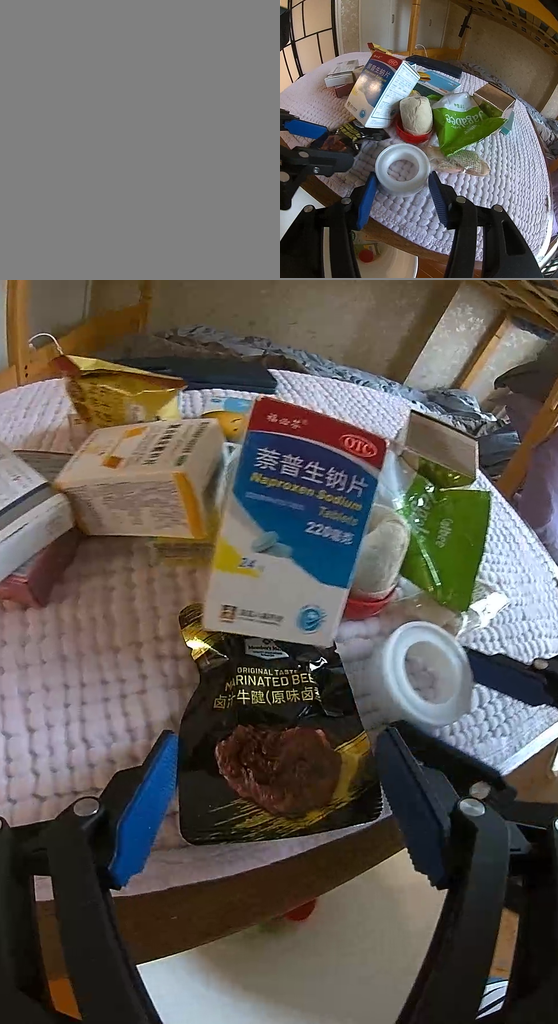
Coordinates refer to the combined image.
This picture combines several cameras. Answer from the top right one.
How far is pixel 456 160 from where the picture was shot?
12.5 centimetres

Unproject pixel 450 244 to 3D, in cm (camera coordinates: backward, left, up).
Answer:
(-9.0, -3.3, -9.5)

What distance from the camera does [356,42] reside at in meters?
1.017

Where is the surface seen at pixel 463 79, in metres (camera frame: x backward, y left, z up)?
(-0.308, -0.121, 0.155)

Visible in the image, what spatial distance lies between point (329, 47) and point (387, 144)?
150.5 centimetres

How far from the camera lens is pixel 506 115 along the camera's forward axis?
155mm

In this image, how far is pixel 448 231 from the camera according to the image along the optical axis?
0.323 ft

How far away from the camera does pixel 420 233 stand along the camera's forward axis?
0.308ft

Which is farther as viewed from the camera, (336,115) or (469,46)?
(469,46)

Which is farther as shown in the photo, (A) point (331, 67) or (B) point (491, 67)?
(B) point (491, 67)

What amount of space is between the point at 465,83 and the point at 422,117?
0.228m

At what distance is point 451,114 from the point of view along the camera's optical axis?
5.98 inches

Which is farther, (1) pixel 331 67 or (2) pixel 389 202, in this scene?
(1) pixel 331 67

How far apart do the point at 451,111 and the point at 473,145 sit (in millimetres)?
56

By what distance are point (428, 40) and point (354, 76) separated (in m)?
2.217

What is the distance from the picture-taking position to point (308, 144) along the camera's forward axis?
124 mm

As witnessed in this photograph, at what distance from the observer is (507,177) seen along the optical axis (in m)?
0.145
